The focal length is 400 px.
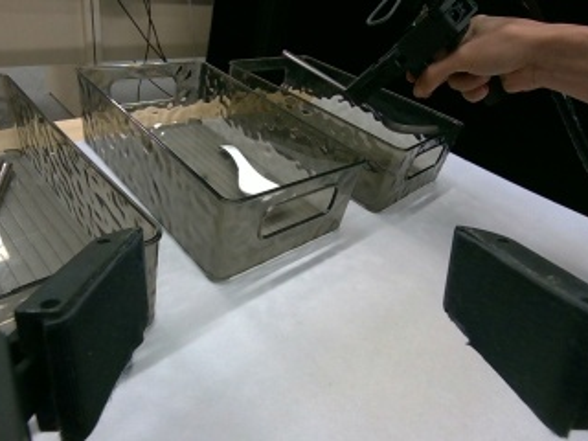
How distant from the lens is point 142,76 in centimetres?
43.0

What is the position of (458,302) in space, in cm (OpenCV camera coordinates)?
(3.7, 1.9, 9.4)

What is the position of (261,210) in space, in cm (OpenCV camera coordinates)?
(-2.3, -0.7, 27.6)

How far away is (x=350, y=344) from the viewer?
28.1 cm

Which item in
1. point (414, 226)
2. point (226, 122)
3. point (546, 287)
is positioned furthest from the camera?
point (226, 122)

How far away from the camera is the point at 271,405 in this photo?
232 millimetres

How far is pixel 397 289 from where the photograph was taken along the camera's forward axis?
1.118 feet

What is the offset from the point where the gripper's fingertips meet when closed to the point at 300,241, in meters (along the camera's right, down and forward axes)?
(0.003, 0.011, 0.235)

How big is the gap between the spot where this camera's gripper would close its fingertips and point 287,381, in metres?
0.16

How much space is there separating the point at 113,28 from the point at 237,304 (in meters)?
1.37

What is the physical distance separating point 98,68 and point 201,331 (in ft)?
0.97

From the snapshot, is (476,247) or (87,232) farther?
(87,232)

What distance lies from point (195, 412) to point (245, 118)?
32.2 centimetres

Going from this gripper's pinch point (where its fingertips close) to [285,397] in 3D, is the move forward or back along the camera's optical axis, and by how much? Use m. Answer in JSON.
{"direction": "forward", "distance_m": 0.124}

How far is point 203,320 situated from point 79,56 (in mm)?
1354

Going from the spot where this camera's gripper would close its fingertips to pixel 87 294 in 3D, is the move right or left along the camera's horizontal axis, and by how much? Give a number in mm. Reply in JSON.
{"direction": "left", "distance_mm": 38}

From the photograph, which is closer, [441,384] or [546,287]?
[546,287]

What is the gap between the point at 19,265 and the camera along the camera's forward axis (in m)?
0.26

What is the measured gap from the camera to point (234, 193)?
0.39 meters

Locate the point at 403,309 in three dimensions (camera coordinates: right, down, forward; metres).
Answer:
(0.086, 0.071, 0.322)

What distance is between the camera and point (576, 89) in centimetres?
35.1

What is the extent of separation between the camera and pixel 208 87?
1.576ft

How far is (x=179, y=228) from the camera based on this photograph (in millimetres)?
311

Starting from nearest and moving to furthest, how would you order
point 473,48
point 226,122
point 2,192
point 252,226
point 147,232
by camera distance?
1. point 147,232
2. point 252,226
3. point 2,192
4. point 473,48
5. point 226,122

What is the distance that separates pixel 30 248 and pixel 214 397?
0.17 m

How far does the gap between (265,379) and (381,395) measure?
2.92 inches

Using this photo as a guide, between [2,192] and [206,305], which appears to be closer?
[206,305]
